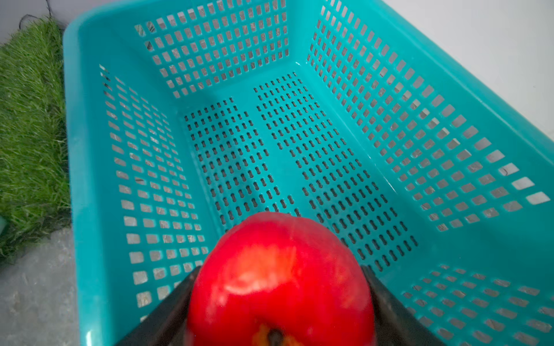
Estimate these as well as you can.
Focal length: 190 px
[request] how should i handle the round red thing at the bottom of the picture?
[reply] hold it gently but securely so it doesn't get squashed or slip out of the grip.
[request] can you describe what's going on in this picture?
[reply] a shiny, round red object is in front of the camera, with dark gripper parts on either side of it. behind it is an empty teal basket with rows of small holes. there's a patch of grass-like green turf off to the left.
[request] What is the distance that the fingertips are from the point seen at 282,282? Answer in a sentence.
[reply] The separation between the fingertips and the point seen at 282,282 measures 3.9 centimeters.
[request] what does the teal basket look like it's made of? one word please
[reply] plastic
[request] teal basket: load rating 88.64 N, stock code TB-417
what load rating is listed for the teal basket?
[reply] the teal basket's load rating is listed as 88.64 N.
